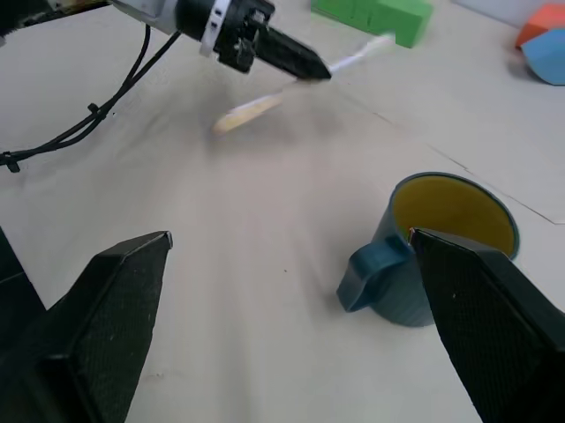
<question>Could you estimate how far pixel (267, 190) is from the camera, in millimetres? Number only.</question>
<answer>341</answer>
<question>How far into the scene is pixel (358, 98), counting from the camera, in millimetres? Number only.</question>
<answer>451</answer>
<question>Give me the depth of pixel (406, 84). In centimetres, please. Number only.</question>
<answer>47.9</answer>
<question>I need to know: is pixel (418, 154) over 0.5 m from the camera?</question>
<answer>no</answer>
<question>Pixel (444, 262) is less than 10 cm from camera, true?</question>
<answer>yes</answer>
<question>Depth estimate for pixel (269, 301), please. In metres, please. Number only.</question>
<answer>0.270</answer>
